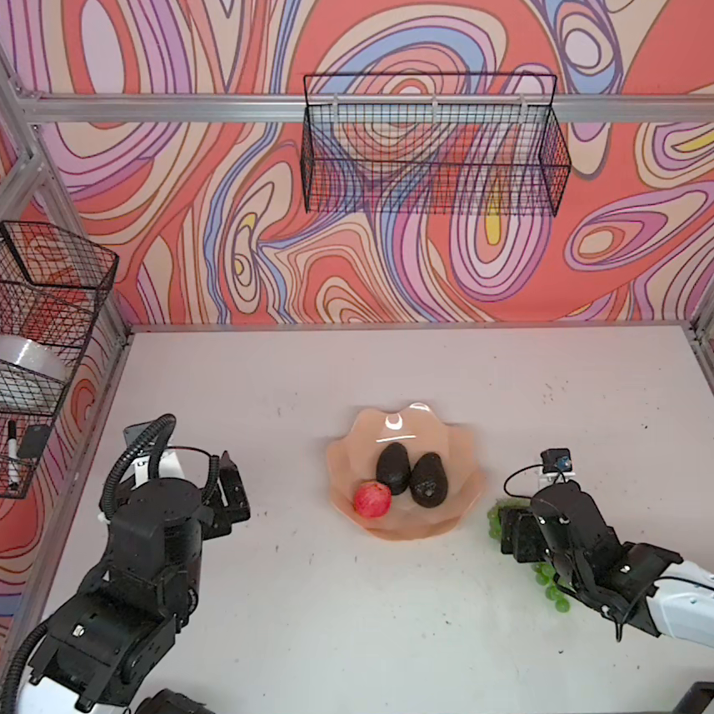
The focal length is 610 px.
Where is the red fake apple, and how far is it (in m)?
(371, 499), 0.917 m
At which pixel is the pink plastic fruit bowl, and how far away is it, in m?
(410, 471), 0.975 m
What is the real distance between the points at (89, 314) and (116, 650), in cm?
48.5
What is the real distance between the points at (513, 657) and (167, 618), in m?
0.519
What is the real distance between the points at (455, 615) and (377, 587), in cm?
11.7
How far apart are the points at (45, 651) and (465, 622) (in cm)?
56.3
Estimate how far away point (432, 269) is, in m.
1.188
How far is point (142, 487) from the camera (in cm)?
51.8
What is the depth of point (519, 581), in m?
0.903
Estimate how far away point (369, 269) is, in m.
1.185
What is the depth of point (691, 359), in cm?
119.6
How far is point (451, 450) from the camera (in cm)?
101.8
